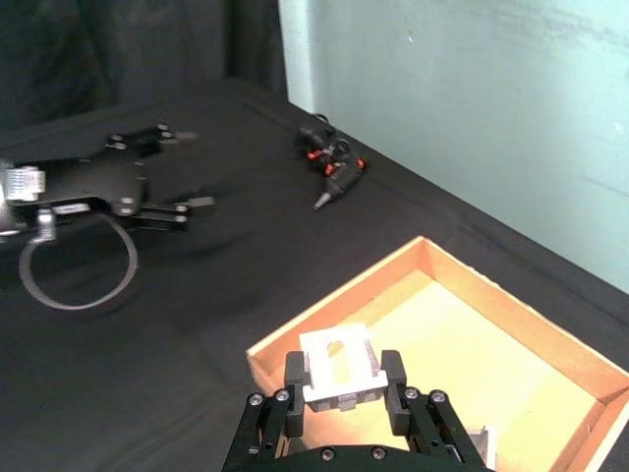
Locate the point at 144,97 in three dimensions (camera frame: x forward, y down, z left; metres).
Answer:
(0.698, -0.252, 0.307)

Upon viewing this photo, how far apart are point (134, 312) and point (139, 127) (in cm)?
37.7

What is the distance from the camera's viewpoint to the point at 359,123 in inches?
39.08

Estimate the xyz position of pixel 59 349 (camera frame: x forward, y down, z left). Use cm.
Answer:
(32.7, 9.6, 21.7)

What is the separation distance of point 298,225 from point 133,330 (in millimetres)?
203

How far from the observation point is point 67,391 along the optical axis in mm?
301

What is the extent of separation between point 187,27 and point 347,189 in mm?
549

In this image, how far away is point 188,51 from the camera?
0.804 metres

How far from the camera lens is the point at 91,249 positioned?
1.357ft

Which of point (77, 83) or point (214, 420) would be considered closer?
point (214, 420)

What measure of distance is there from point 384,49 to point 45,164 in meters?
0.722

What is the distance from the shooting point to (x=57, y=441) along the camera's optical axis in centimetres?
27.4

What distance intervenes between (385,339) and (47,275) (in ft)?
1.110

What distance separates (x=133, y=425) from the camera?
11.12 inches

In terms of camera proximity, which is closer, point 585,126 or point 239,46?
point 585,126

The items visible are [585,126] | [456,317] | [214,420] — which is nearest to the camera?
[214,420]

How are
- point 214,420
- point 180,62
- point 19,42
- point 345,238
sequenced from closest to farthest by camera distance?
point 214,420
point 345,238
point 19,42
point 180,62

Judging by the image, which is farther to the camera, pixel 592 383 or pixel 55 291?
pixel 55 291

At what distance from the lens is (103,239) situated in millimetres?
425

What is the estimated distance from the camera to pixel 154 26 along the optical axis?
74.9cm

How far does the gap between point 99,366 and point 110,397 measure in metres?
0.032

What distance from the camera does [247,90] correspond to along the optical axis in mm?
727

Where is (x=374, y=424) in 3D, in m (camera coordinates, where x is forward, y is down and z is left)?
(0.284, 0.138, -0.045)
